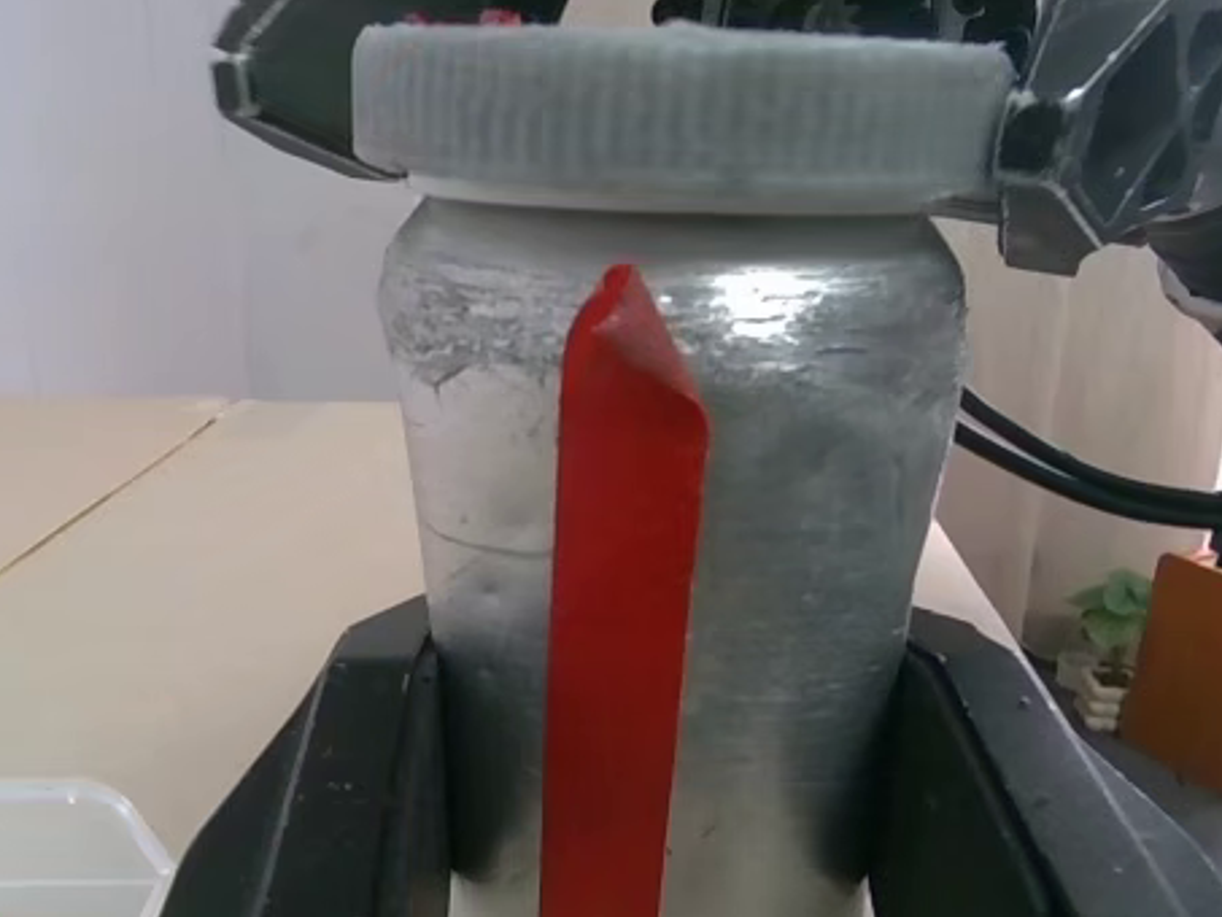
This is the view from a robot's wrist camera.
Input: With y pointing up, when moving the mouse from the grey ribbed lid to the red strip, is the vertical offset negative or positive?
[A] positive
[B] negative
Output: B
Input: Once the picture is rotated 180 degrees, which would have the larger top-origin y pixel value, the grey ribbed lid or the red strip?
[A] the red strip
[B] the grey ribbed lid
Output: B
